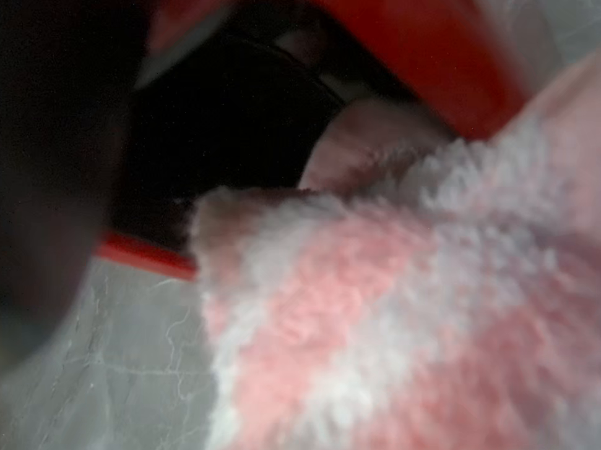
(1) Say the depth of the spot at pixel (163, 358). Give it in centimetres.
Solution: 25.9 cm or so.
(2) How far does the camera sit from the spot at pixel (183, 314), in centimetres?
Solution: 25.9 cm.
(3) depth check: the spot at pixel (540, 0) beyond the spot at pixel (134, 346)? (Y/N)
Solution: N
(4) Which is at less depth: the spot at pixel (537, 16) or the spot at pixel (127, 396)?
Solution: The spot at pixel (537, 16) is nearer.
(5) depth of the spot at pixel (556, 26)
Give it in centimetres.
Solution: 14.8 cm, roughly.
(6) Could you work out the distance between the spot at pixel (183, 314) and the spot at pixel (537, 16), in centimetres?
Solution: Estimated: 23.2 cm.
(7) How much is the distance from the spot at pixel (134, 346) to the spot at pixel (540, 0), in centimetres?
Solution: 28.3 cm or so.
